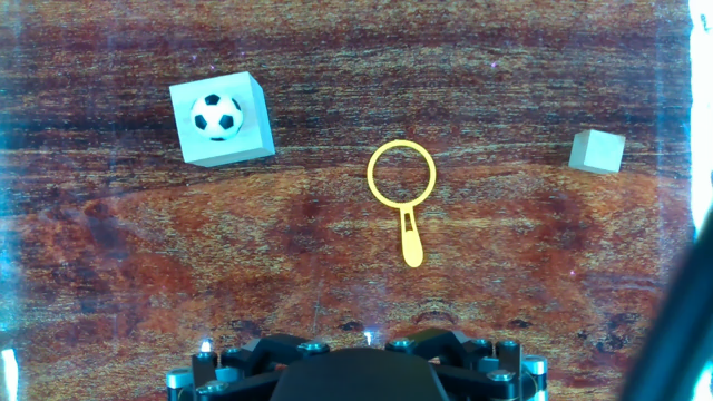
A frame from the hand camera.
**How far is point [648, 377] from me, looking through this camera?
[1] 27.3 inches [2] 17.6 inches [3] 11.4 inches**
[2] 17.6 inches

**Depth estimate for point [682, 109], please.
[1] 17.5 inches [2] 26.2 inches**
[1] 17.5 inches

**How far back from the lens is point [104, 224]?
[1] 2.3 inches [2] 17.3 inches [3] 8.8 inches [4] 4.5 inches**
[2] 17.3 inches

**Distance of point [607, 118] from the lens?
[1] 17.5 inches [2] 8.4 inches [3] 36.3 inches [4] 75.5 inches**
[1] 17.5 inches

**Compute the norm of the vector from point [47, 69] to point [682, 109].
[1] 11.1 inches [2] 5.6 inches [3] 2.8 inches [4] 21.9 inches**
[4] 21.9 inches

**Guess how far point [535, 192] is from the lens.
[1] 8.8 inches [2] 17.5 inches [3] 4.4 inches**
[2] 17.5 inches

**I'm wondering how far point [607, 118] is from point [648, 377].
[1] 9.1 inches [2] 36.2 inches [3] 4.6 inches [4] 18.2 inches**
[1] 9.1 inches

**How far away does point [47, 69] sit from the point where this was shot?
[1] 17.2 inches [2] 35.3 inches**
[1] 17.2 inches

